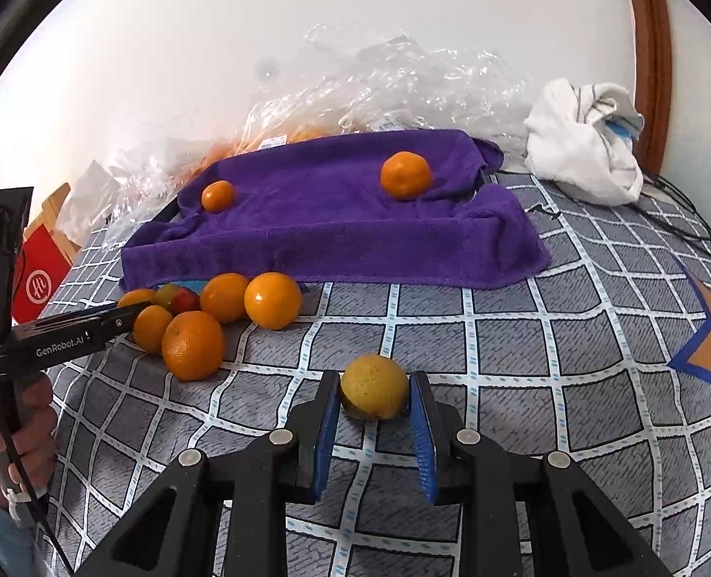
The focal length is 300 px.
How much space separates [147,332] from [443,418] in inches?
7.29

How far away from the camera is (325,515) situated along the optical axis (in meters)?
0.091

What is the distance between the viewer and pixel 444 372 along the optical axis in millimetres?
132

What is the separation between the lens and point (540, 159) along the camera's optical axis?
233 millimetres

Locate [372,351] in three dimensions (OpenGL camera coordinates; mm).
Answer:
(8, -32, -149)

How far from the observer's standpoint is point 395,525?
8.4 centimetres

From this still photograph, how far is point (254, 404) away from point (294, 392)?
0.022m

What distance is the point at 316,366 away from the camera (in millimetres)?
149

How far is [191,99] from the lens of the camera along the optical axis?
44.7 centimetres

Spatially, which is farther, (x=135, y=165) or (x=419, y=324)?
(x=135, y=165)

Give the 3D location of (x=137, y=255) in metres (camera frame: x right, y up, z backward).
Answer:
(-0.200, 0.032, -0.223)

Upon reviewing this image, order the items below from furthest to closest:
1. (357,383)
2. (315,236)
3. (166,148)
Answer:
(166,148), (315,236), (357,383)

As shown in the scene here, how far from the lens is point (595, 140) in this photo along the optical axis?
7.14 inches

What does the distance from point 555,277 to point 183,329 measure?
22.3cm

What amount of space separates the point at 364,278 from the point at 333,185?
0.150 meters

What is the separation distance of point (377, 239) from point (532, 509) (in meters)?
0.152

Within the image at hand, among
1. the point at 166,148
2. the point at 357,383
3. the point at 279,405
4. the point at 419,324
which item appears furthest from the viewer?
the point at 166,148

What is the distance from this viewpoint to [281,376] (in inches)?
5.84

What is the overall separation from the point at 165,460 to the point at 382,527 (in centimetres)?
11.4

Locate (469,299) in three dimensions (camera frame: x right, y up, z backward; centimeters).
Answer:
(6.4, -0.6, -16.2)

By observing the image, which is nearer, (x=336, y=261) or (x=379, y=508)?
(x=379, y=508)

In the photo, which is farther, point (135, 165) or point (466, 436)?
point (135, 165)

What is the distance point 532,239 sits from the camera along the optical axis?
0.166m
